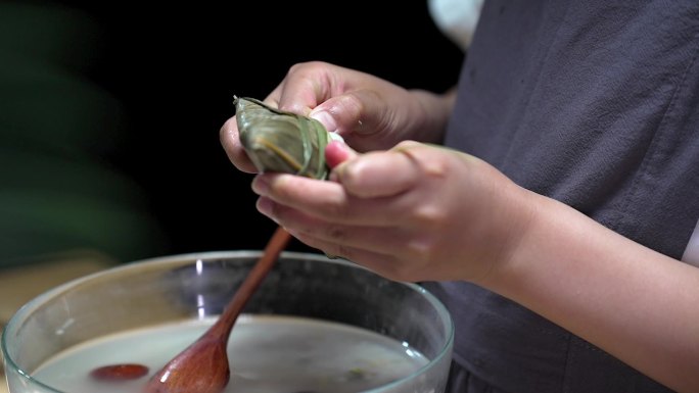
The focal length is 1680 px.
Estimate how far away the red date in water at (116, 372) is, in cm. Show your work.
Edges: (90, 373), (149, 370)
Actual span: about 3.7 cm
Span in the image = sqrt((149 - 90)^2 + (373 - 370)^2) = 59 px
Distance from the camera = focal length * actual span / span in the image = 1680 * 3.7 / 59 = 105.4 cm
